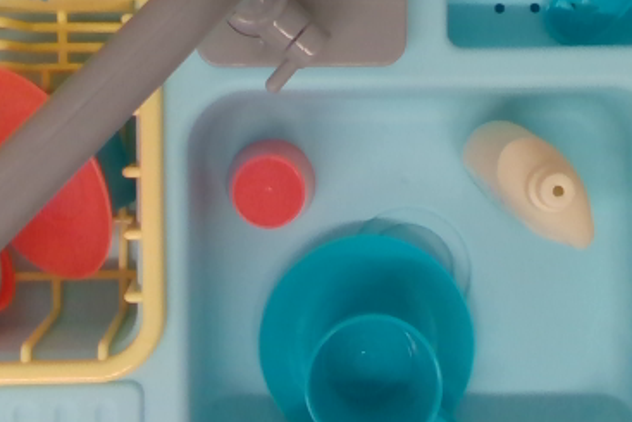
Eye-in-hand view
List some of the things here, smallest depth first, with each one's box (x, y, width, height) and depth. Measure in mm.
1. beige toy bottle: [463, 121, 131, 127]; 407 mm
2. red bottle cap: [229, 140, 86, 89]; 435 mm

